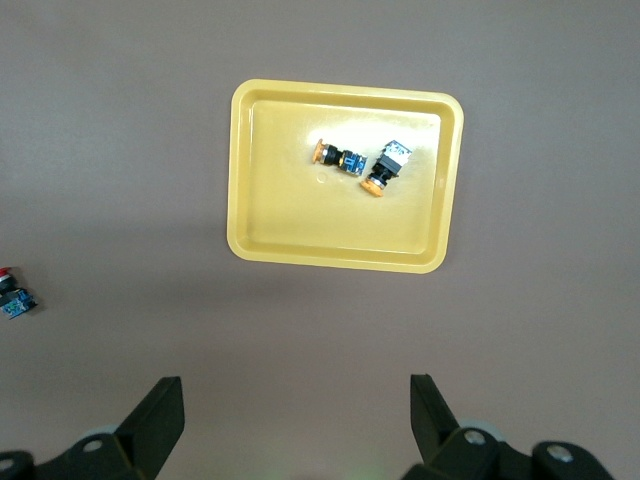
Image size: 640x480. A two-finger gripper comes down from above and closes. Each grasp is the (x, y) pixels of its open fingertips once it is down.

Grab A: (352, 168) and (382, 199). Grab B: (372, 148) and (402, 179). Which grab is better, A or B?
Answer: B

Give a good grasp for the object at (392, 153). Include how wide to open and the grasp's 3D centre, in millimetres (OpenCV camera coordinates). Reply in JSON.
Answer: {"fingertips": [[370, 143], [397, 191]], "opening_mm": 82, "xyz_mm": [92, -110, 580]}

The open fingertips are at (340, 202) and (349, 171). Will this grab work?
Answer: No

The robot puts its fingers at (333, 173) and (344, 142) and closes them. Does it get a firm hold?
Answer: Yes

